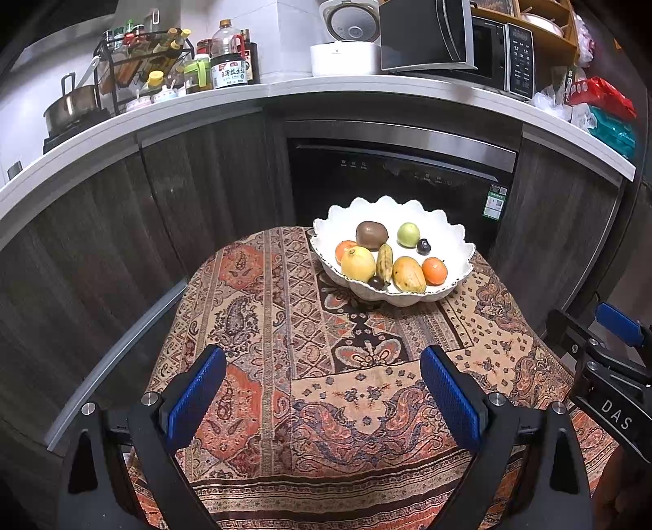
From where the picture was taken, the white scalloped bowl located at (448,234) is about 43.8 cm away.
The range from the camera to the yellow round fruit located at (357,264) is 37.1 cm.
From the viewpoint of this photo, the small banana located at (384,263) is 40.1 cm away.
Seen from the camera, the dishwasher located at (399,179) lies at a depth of 55.8 cm.
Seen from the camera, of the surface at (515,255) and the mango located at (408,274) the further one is the surface at (515,255).
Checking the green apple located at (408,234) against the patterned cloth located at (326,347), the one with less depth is the patterned cloth.
